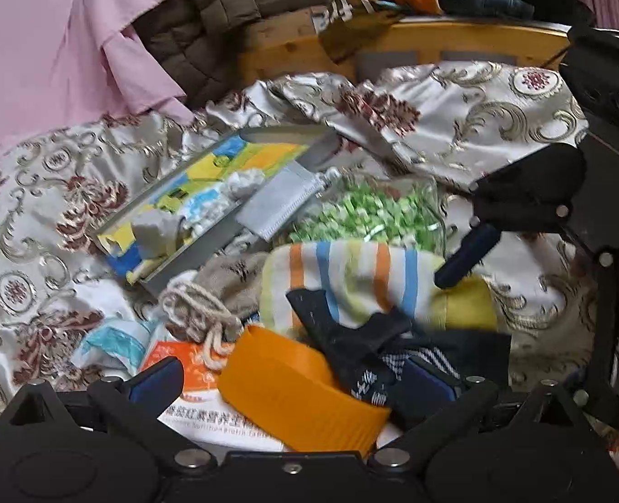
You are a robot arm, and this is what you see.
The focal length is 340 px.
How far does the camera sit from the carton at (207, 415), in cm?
About 17.6 cm.
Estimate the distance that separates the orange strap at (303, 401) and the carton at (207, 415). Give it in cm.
About 6.5 cm.
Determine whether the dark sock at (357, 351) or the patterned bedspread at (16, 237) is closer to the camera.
The dark sock.
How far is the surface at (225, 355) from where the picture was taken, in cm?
About 21.5 cm.
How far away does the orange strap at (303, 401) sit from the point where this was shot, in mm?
About 153 mm.
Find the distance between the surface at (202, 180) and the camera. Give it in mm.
About 570 mm.
